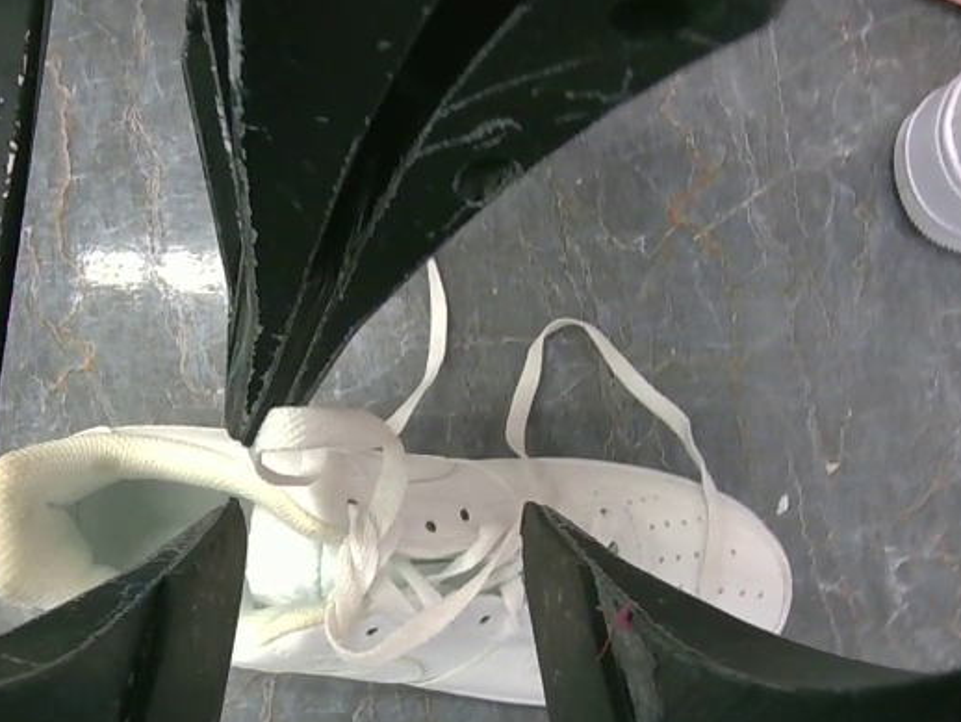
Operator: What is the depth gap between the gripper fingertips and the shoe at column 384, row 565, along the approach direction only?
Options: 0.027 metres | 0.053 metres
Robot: 0.027 metres
